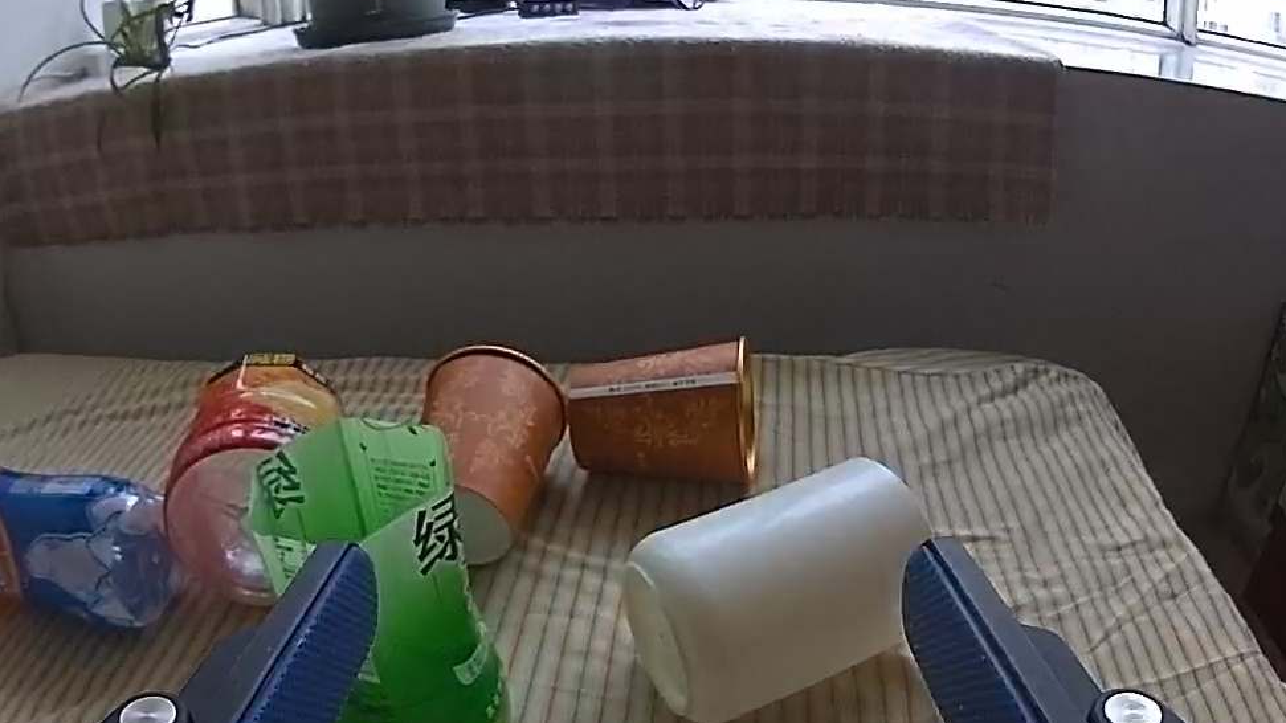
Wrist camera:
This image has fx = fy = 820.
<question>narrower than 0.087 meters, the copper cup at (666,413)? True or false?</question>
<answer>true</answer>
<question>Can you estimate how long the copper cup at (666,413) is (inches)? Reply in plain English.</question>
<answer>The physical length of the copper cup at (666,413) comes to roughly 3.5 inches.</answer>
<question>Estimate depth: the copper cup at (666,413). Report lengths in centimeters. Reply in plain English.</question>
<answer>Relative to the camera, the copper cup at (666,413) sits at a depth of 37.2 centimeters.</answer>
